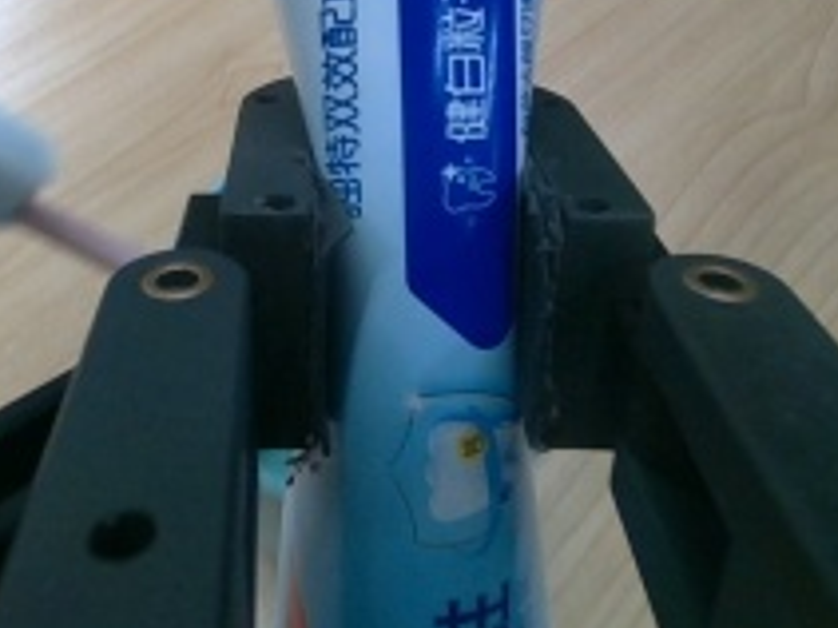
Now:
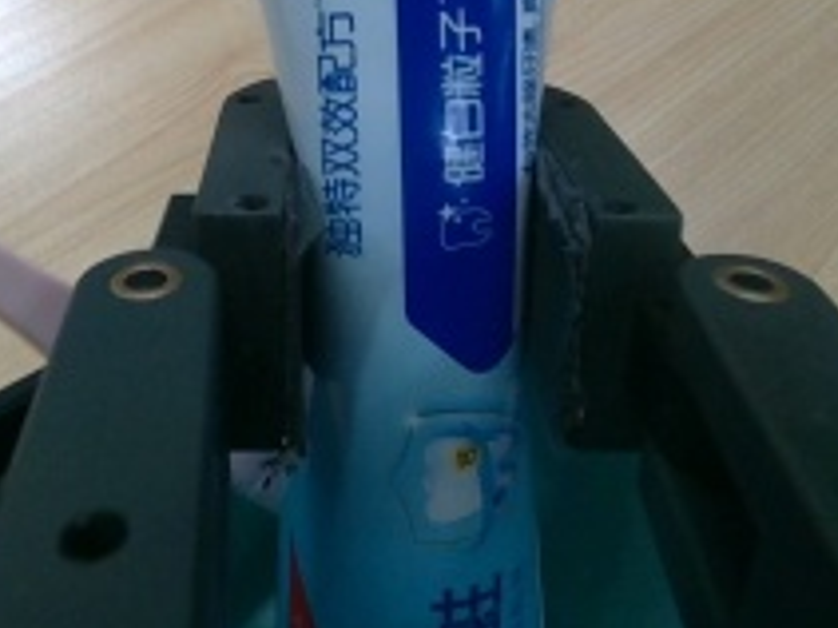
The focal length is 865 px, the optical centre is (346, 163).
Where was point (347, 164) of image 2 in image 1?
[347, 121]
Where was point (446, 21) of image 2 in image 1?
moved
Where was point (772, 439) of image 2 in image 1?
on the gripper
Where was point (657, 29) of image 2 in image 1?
[562, 23]
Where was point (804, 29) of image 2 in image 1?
[676, 20]
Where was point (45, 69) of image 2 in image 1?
[73, 69]
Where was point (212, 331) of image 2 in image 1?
on the gripper
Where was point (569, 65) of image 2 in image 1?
hidden
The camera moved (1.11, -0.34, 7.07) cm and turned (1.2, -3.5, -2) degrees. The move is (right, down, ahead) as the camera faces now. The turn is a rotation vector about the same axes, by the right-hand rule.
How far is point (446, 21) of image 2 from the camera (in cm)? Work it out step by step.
In image 1: it moved, so can't triangulate
Depth ~ 8.3 cm
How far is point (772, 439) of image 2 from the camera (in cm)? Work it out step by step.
In image 1: it moves with the camera, so can't triangulate
Depth ~ 5.7 cm
